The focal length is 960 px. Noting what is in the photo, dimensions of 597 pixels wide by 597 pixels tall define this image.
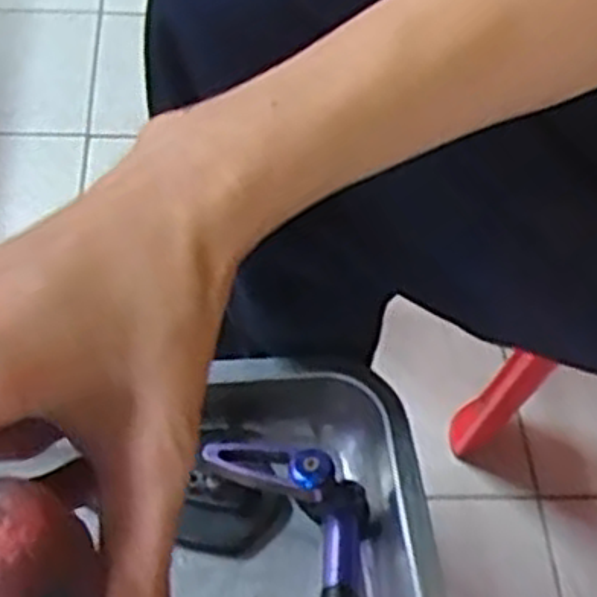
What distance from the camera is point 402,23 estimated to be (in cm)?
29.8

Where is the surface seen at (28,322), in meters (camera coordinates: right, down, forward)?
(-0.062, 0.005, 0.216)

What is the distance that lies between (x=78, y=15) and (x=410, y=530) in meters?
0.867

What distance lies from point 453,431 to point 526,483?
73 millimetres

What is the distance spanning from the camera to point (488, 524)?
0.824m

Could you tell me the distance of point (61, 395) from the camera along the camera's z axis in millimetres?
218

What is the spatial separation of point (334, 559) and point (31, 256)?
293mm

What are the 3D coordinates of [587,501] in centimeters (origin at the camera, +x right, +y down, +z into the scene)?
(24.2, 16.9, 84.7)

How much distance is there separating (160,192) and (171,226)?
0.53 inches

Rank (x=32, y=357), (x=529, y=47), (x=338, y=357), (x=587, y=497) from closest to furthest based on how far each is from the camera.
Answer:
(x=32, y=357), (x=529, y=47), (x=338, y=357), (x=587, y=497)

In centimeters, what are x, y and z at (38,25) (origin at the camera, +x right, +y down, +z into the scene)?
(-31.8, -33.4, 112.5)

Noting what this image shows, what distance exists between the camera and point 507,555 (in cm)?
81.4

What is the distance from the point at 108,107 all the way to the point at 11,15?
19.2 centimetres

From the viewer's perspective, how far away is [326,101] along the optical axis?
0.903 ft

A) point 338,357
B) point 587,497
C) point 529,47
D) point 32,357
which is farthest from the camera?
point 587,497

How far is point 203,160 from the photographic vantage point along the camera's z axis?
0.263 meters

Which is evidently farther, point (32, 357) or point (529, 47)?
point (529, 47)

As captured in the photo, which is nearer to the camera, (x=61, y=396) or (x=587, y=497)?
(x=61, y=396)

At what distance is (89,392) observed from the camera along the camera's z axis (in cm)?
22.2

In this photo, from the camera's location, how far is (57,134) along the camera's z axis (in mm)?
1035

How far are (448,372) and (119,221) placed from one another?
25.41 inches

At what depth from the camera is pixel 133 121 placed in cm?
107.5
